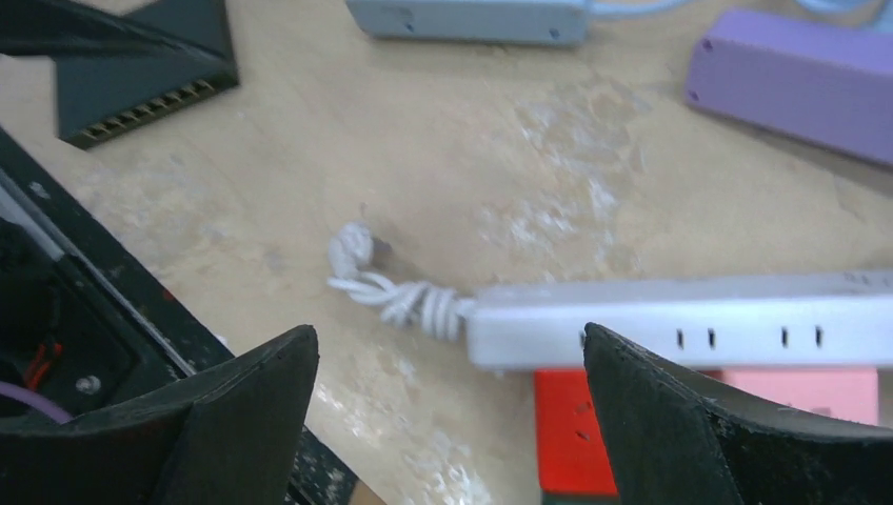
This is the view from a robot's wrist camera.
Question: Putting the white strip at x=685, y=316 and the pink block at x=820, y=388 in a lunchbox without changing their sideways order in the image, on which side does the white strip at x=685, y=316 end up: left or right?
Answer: left

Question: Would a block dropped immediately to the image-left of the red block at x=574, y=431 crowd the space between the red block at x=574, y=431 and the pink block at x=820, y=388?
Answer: no

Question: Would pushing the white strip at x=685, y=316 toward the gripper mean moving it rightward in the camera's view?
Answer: no

